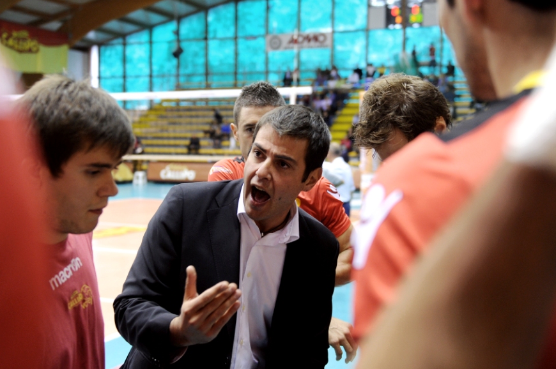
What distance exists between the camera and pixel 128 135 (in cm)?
181

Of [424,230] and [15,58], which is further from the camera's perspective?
[15,58]

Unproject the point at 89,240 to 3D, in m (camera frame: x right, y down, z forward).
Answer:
(-0.86, 0.26, 2.29)

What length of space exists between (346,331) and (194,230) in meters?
0.99

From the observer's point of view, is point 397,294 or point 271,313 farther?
point 271,313

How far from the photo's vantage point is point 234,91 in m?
13.2

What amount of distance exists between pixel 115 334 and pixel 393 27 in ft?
73.0

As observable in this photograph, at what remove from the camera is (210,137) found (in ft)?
80.2

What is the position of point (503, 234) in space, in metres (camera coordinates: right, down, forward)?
(0.18, 0.04, 0.40)

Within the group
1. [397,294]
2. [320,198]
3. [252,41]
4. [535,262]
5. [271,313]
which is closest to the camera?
[535,262]

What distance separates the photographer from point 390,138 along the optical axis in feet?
7.44

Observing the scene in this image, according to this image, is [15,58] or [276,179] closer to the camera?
[276,179]

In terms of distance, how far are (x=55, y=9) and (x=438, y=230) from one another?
92.5 feet

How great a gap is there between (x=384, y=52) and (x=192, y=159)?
12.0 m

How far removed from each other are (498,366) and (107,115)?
1531mm

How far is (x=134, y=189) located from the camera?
19449mm

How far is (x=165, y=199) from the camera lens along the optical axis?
244cm

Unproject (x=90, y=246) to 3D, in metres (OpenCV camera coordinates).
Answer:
(-0.85, 0.28, 2.27)

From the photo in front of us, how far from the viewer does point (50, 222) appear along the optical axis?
5.79 ft

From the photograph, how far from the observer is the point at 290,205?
2.57 metres

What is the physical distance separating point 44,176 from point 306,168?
140cm

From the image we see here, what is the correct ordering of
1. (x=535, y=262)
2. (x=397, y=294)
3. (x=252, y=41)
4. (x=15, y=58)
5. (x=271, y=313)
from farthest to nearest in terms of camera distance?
1. (x=252, y=41)
2. (x=15, y=58)
3. (x=271, y=313)
4. (x=397, y=294)
5. (x=535, y=262)

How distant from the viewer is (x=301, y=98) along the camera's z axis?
78.3 feet
